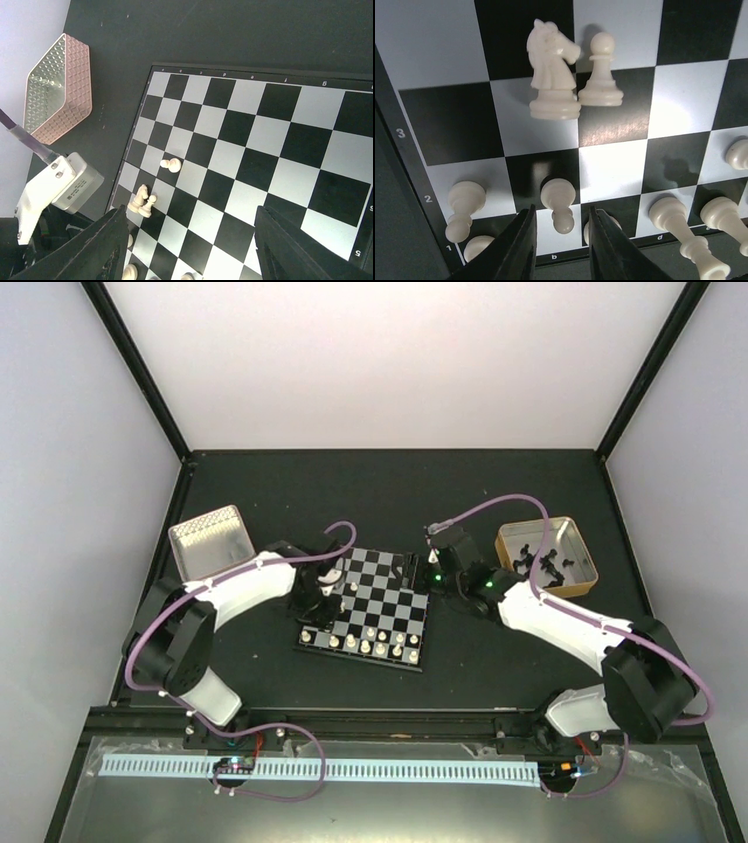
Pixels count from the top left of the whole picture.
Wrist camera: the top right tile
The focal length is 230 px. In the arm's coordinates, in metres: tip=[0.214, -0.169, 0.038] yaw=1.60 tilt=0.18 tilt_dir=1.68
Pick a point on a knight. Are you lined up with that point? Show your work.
Knight: pixel (552, 71)
Spot straight below the gripper: (563, 220)
Offset right in the picture ≈ -0.003 m
Offset up in the picture ≈ 0.059 m
Picture right, in the arm's axes = (cos(yaw), sin(yaw)) = (cos(1.60), sin(1.60)) = (-0.029, 1.000)
Picture up, in the arm's axes = (-sin(yaw), cos(yaw)) = (-1.000, -0.029)
Move = offset right × picture right + offset up × picture up = -0.003 × (-0.029, 1.000) + 0.059 × (-1.000, -0.029) = (-0.059, -0.005) m
Goal = tip + move = (0.214, -0.169) + (-0.059, -0.005) = (0.155, -0.174) m
Distance to move = √((-0.059)² + (-0.005)²) = 0.059 m
Lined up (within 0.02 m)? 0.059 ≥ 0.02, so no
